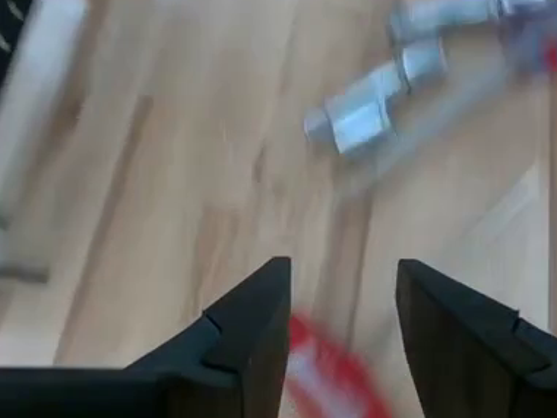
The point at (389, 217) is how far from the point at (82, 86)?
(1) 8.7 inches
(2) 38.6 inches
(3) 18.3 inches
1

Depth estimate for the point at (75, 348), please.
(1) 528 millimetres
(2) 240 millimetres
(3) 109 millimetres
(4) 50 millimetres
2

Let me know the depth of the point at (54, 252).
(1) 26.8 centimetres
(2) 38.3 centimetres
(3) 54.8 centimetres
1

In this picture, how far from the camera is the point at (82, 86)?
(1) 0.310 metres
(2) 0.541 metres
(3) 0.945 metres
1

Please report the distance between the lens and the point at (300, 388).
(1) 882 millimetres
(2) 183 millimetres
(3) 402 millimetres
2

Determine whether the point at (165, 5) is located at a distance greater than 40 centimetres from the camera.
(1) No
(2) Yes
1

